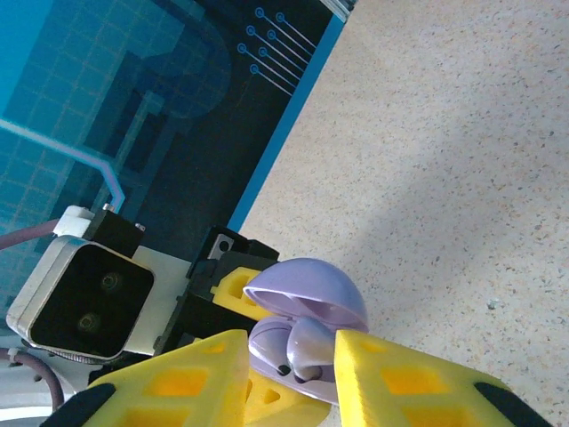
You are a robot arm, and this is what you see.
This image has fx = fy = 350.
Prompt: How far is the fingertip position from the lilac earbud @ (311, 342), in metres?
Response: roughly 0.007 m

